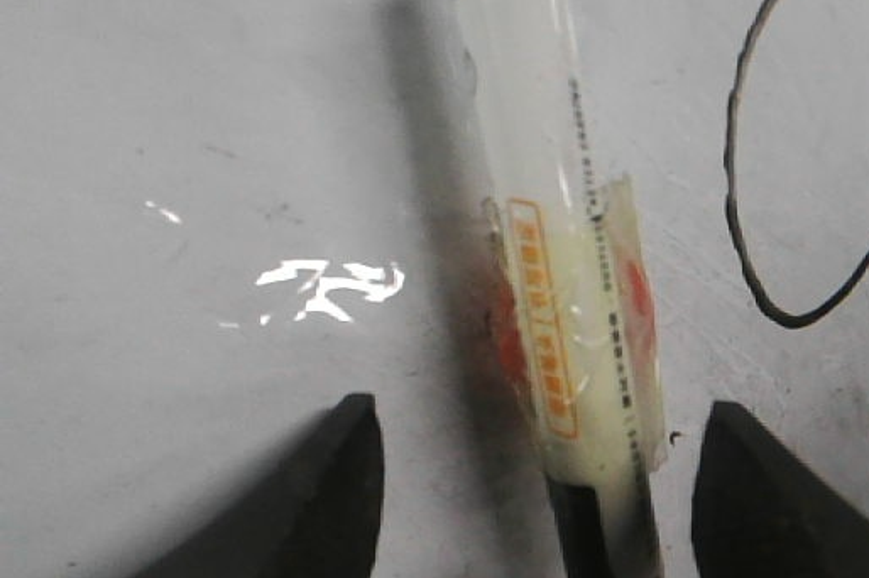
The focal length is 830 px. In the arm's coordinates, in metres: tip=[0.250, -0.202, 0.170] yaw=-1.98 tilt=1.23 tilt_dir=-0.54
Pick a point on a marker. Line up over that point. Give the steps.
Marker: at (541, 223)
Going straight down, the gripper lands at: (539, 458)
Error right in the image ≈ -0.011 m
Error up in the image ≈ 0.018 m
Image right, in the arm's axes = (cos(yaw), sin(yaw)) = (cos(-1.98), sin(-1.98)) = (-0.398, -0.917)
Image up, in the arm's axes = (-sin(yaw), cos(yaw)) = (0.917, -0.398)
Move = error right × image right + error up × image up = -0.011 × (-0.398, -0.917) + 0.018 × (0.917, -0.398) = (0.021, 0.003) m
Goal = tip + move = (0.250, -0.202) + (0.021, 0.003) = (0.271, -0.199) m
Distance to move = √(0.021² + 0.003²) = 0.021 m
Lined up before moving (within 0.02 m)? 0.021 ≥ 0.02, so no
